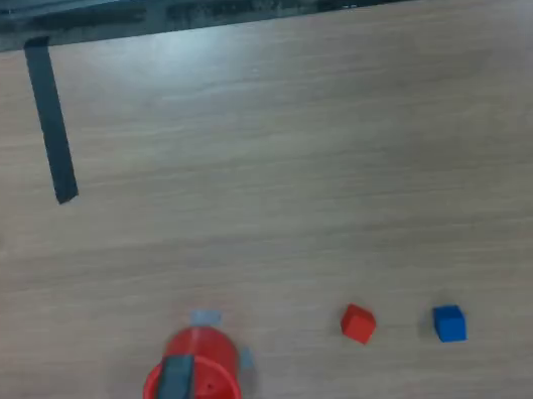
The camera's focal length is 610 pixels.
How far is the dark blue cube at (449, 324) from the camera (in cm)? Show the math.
Real size ≈ 3.4 cm
Endpoints: (448, 305), (451, 340)
Apparent size = √((451 − 448)² + (340 − 305)²) = 35 px
Depth = focal length × real size ÷ apparent size = 610 × 3.4 ÷ 35 = 59.3 cm
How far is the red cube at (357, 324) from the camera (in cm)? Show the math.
Real size ≈ 3.2 cm
Endpoints: (351, 338), (365, 310)
Apparent size = √((365 − 351)² + (338 − 310)²) = 31 px
Depth = focal length × real size ÷ apparent size = 610 × 3.2 ÷ 31 = 63.0 cm
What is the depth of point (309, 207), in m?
0.621
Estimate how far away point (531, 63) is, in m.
0.577
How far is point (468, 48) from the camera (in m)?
0.577
